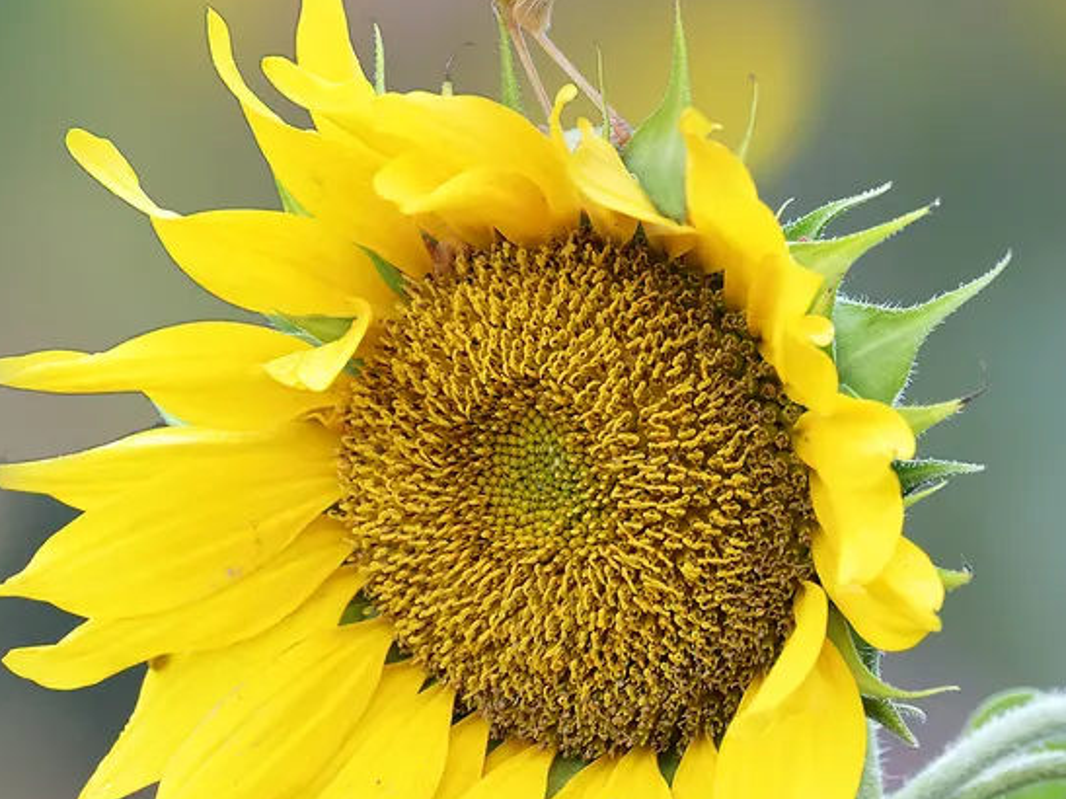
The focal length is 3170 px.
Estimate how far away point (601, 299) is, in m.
0.48
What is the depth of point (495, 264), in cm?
48.9
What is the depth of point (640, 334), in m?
0.48
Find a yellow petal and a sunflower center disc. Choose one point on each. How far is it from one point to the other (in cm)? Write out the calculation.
Yellow petal: at (186, 525), depth ≈ 49.3 cm
Sunflower center disc: at (579, 494), depth ≈ 47.8 cm
Difference across the image ≈ 6.2 cm
Depth difference = 49.3 − 47.8 = 1.5 cm
Distance = √(difference across the image² + depth difference²) = √(6.2² + 1.5²) = 6.4 cm
